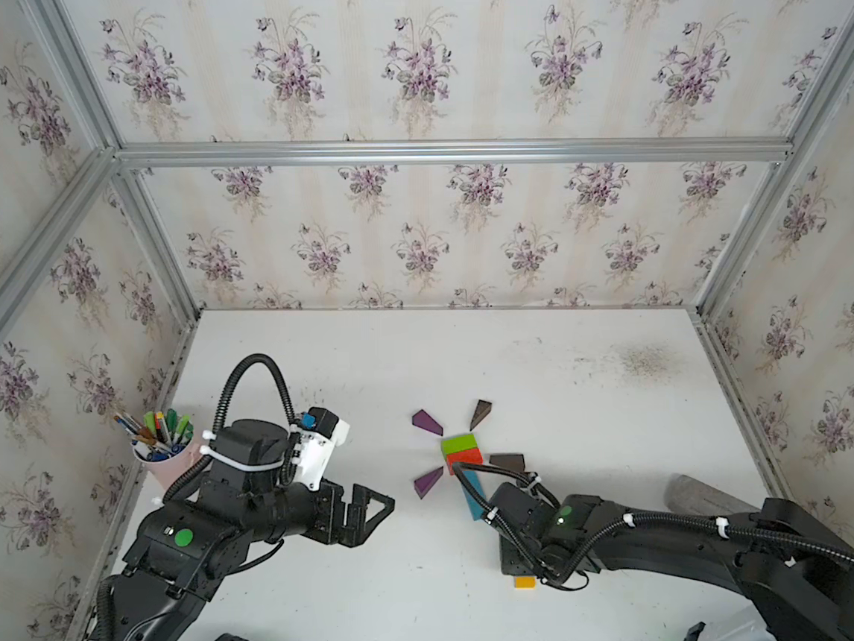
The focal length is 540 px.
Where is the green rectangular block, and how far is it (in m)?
(459, 443), 0.999 m
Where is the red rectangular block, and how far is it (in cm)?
(451, 445), 100.5 cm
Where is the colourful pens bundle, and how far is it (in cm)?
(158, 435), 90.2 cm
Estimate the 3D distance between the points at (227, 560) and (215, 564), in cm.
1.7
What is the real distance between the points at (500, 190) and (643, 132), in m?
0.270
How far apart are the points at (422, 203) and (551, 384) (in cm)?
44.5
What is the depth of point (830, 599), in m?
0.442
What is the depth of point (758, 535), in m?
0.480
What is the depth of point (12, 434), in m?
0.749
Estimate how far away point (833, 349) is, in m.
0.913
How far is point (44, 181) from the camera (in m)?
0.815
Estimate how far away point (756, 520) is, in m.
0.483
